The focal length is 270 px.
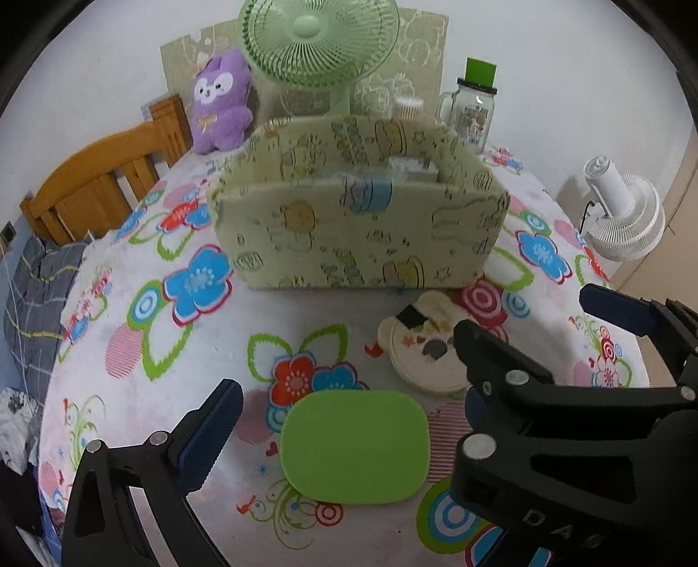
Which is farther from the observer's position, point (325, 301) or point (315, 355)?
point (325, 301)

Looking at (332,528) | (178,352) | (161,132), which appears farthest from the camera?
(161,132)

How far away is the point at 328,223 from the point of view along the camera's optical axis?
158 mm

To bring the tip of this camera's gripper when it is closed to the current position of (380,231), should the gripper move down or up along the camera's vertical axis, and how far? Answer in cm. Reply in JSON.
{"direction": "up", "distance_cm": 8.1}

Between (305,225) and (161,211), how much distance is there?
1.031ft

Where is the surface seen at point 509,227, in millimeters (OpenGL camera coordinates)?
(194, 95, -281)

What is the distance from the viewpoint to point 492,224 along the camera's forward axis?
15.9 cm

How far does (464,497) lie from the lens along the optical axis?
0.050m

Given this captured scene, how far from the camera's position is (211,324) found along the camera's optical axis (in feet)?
0.672

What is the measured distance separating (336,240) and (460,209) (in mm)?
82

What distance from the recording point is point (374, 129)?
236mm

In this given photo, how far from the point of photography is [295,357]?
190mm

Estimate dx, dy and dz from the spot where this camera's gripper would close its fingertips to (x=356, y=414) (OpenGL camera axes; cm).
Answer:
(0.3, -3.4, -2.9)

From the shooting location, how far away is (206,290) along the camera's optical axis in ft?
0.738

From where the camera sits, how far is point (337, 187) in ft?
0.455

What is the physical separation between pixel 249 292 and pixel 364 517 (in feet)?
0.645

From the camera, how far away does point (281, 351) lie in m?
0.193

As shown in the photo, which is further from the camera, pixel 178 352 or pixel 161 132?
pixel 161 132

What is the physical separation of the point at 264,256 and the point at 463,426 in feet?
0.605

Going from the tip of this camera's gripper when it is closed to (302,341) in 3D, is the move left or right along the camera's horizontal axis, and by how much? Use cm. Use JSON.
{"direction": "left", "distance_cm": 3.7}

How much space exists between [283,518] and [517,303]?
0.839 ft

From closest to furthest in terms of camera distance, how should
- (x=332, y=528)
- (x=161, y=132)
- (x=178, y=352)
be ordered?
(x=332, y=528), (x=178, y=352), (x=161, y=132)

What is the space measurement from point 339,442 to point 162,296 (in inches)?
8.57

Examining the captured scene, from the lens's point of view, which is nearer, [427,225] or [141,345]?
[427,225]

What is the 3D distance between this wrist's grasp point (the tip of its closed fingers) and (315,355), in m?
0.066

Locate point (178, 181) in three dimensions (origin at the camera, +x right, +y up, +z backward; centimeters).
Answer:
(-30.7, 21.8, -36.3)

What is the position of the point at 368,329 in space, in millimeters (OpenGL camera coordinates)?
(13, -19, -203)
